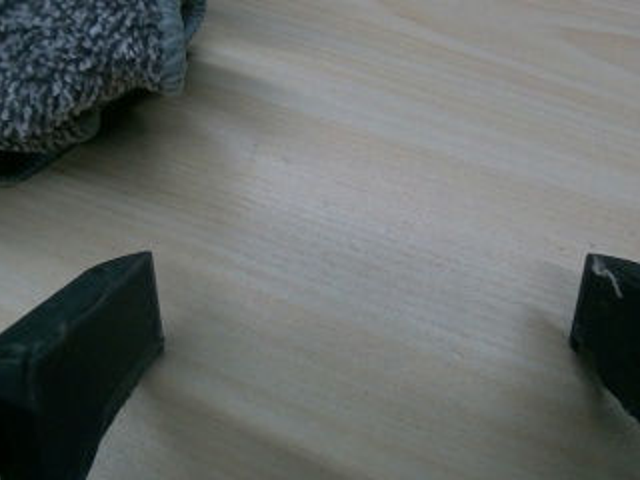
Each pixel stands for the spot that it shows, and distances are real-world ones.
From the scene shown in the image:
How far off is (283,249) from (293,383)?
32 millimetres

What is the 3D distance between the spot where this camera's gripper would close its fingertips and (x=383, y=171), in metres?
0.027

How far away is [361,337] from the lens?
97 millimetres

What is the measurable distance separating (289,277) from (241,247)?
1.5 cm

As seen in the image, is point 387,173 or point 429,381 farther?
point 387,173

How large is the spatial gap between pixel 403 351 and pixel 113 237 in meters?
0.076

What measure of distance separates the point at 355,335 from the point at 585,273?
1.88 inches

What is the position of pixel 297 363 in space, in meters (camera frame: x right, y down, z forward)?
(-0.005, 0.027, 0.095)

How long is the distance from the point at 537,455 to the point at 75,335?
8.7 cm

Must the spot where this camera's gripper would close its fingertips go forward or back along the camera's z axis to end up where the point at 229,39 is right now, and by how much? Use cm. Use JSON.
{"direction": "forward", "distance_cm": 3.1}

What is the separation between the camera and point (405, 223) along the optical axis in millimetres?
110

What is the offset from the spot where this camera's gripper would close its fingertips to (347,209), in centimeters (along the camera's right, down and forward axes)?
(-0.4, -1.4, 0.1)

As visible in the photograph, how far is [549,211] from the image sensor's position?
0.366 feet

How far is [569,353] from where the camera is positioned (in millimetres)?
95

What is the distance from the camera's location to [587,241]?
0.353ft

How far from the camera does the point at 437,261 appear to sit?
0.105m

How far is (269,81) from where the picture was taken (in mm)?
134

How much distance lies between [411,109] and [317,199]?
4.2cm

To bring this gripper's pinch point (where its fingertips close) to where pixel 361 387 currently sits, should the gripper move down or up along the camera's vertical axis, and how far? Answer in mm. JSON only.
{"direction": "down", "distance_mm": 25}

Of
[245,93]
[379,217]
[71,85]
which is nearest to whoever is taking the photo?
[71,85]

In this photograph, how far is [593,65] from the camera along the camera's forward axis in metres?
0.136

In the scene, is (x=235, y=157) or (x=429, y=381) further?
(x=235, y=157)

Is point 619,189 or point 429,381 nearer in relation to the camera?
point 429,381

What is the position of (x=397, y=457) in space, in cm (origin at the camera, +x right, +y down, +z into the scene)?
(1.5, 4.3, 8.6)

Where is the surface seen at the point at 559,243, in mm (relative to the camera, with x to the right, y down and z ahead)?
(60, 1, 107)

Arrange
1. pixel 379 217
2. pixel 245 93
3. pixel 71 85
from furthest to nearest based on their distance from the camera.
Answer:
pixel 245 93
pixel 379 217
pixel 71 85

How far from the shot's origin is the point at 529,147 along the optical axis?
0.121 m
